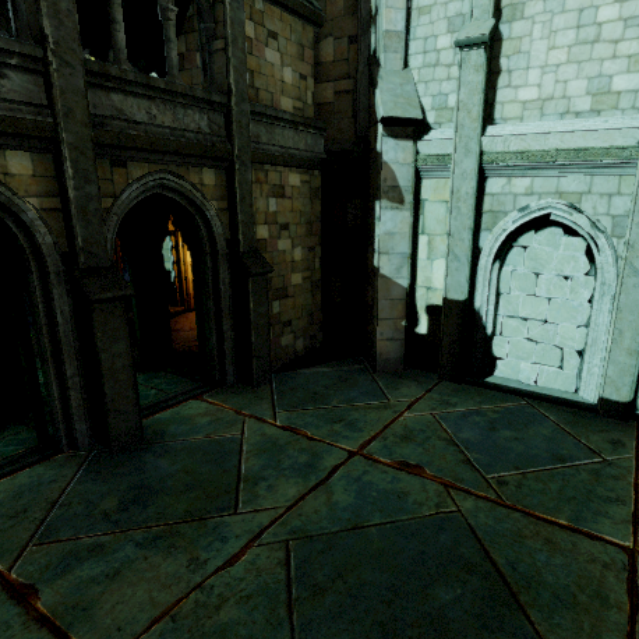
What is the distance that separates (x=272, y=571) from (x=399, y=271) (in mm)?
7025

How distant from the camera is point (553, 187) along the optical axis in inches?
332

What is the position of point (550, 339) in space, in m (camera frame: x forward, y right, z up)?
(9.39, 5.12, -0.45)

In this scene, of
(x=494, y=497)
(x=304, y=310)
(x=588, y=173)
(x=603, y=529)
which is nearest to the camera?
(x=603, y=529)

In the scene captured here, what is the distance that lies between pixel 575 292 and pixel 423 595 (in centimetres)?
690

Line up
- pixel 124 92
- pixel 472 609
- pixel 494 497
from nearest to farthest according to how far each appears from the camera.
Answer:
pixel 472 609 → pixel 494 497 → pixel 124 92

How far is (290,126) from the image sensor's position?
10.5m

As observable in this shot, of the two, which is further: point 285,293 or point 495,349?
point 285,293

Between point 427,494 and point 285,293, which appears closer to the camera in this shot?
point 427,494

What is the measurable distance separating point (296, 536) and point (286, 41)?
32.8 feet

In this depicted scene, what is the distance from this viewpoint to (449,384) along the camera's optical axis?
33.3 ft

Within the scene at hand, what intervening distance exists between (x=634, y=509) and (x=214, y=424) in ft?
22.7

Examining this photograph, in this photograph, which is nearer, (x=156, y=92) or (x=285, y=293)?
(x=156, y=92)

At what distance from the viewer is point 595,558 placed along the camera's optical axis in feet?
16.4

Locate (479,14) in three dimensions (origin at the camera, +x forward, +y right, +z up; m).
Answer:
(8.60, 3.18, 6.01)

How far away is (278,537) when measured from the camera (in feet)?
18.4

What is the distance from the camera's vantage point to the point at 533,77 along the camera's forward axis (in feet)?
27.5

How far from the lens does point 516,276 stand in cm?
956

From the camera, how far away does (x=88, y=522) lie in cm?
608

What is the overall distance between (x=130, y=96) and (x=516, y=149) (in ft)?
22.9

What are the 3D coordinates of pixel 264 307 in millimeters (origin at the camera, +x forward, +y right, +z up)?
(9968, -1159, 254)

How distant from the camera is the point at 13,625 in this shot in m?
4.66

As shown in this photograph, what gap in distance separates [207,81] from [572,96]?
7.06 metres
